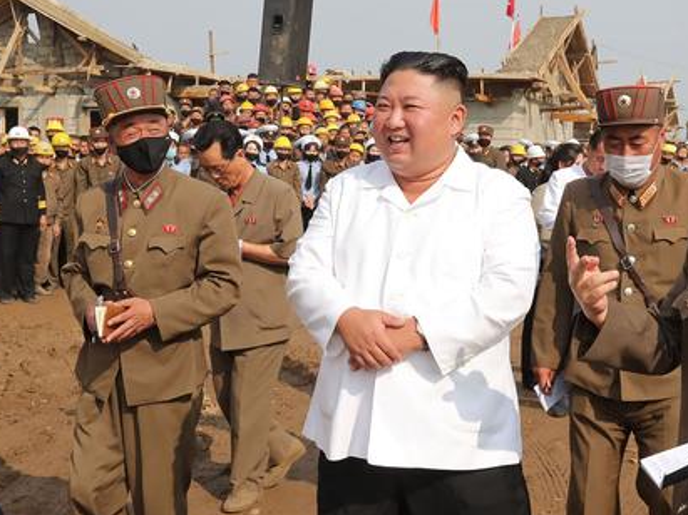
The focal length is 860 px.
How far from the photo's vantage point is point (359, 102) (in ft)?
74.3

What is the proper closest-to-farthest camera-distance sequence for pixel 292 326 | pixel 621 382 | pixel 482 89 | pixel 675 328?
pixel 675 328, pixel 621 382, pixel 292 326, pixel 482 89

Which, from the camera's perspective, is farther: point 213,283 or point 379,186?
point 213,283

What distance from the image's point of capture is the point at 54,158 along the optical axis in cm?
1422

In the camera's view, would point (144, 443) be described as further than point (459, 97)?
Yes

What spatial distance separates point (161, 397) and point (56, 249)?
1044cm

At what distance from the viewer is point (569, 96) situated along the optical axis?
83.7 ft

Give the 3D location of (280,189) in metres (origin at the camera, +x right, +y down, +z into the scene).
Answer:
(-0.41, -0.44, 5.67)

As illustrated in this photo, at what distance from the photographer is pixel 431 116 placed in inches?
109

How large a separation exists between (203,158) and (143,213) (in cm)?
163

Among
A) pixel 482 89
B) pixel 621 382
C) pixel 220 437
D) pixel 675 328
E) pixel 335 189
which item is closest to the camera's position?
pixel 675 328

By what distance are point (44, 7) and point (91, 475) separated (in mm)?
20063

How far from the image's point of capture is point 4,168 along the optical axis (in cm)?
1212

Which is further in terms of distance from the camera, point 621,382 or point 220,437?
point 220,437

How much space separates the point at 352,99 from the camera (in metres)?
24.2

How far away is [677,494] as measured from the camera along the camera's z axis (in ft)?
7.76

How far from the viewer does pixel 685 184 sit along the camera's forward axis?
3921 millimetres

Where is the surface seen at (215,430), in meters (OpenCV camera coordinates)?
(-1.00, 1.36, 6.81)

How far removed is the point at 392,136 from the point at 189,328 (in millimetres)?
1402

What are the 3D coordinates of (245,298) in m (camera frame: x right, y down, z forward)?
(-0.61, 0.26, 5.44)

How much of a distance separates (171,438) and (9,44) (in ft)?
67.1

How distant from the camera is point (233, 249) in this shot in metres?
3.89

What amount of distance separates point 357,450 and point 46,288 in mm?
11264
